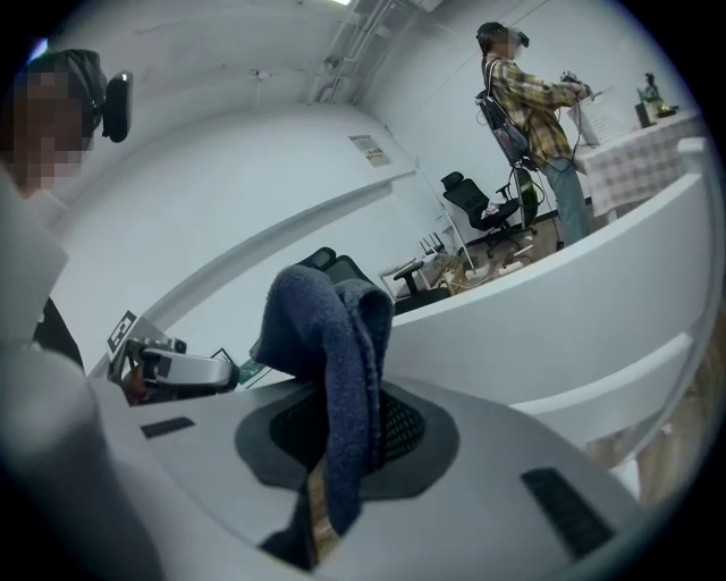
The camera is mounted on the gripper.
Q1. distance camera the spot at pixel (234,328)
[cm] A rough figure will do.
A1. Roughly 109 centimeters from the viewpoint.

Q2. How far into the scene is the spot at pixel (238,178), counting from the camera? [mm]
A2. I'd estimate 1106 millimeters.

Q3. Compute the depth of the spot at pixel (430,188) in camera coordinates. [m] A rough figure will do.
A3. Estimated at 2.26 meters.

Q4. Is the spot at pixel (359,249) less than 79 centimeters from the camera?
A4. Nope

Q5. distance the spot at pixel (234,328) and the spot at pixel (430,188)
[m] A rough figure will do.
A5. Just about 2.95 meters.

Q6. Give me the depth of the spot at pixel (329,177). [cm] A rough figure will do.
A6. Looks like 150 centimeters.

